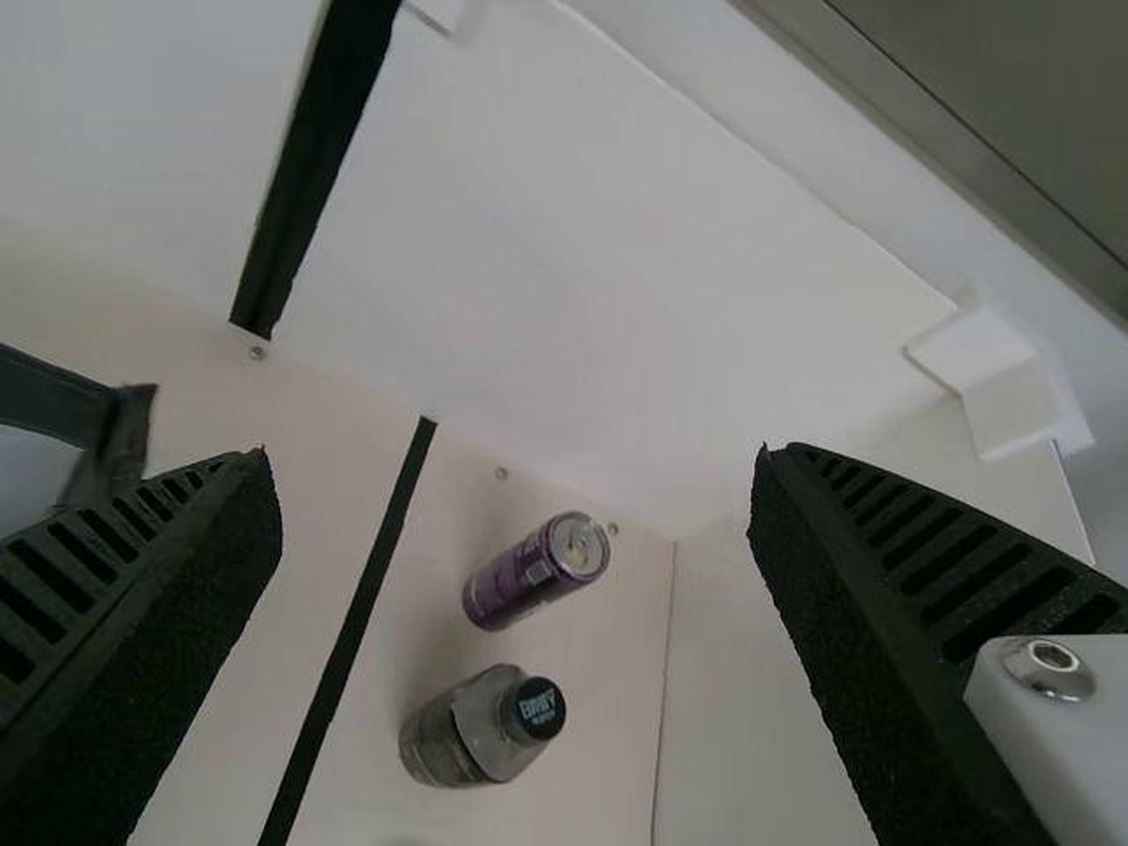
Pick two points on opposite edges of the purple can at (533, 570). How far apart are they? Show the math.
True size ≈ 5.0 cm
Edges: (517, 545), (553, 600)
Size in the image = √((553 − 517)² + (600 − 545)²) = 66 px
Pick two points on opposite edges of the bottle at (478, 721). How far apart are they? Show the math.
True size ≈ 6.9 cm
Edges: (459, 684), (510, 780)
Size in the image = √((510 − 459)² + (780 − 684)²) = 109 px
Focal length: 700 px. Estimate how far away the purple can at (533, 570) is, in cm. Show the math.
Depth = focal length × true size ÷ size in the image = 700 × 5.0 ÷ 66 = 53.0 cm
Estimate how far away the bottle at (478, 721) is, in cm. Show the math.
Depth = focal length × true size ÷ size in the image = 700 × 6.9 ÷ 109 = 44.3 cm
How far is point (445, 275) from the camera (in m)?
0.548
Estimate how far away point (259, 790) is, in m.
0.469
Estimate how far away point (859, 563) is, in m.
0.083
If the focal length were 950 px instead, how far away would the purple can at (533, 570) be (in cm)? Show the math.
Depth = focal length × true size ÷ size in the image = 950 × 5.0 ÷ 66 = 72.0 cm
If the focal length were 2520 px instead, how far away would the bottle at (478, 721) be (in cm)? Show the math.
Depth = focal length × true size ÷ size in the image = 2520 × 6.9 ÷ 109 = 159.5 cm
